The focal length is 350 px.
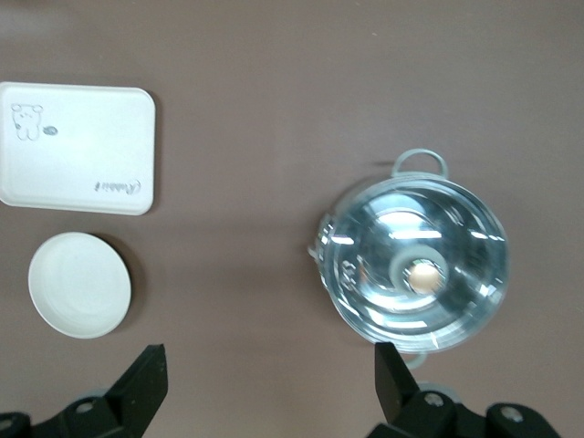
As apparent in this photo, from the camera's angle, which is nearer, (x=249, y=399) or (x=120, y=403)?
(x=120, y=403)

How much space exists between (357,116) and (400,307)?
1.039 feet

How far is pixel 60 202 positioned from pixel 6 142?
0.479 feet

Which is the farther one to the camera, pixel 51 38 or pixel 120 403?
pixel 51 38

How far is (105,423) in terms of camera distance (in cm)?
9.5

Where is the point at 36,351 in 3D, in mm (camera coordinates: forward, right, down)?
(691, -510, 259)

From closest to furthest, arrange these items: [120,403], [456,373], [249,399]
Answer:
1. [120,403]
2. [456,373]
3. [249,399]

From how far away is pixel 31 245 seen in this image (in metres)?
0.67

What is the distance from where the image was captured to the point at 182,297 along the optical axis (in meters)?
0.65

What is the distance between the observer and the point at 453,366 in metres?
0.62

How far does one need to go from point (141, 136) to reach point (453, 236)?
54.7 centimetres

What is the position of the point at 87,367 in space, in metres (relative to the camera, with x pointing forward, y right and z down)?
(0.683, -0.405, 0.287)

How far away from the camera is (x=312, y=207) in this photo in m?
0.61

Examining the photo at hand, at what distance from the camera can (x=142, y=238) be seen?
0.64 m

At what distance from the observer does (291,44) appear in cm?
58.3

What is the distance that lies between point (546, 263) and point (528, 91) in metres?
0.28

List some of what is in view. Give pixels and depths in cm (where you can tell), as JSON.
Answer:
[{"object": "plate", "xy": [80, 285], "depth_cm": 66.2}, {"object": "glass lid", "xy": [415, 265]}, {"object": "tray", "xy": [78, 148], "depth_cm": 63.3}]

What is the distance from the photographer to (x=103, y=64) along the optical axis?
2.018 feet
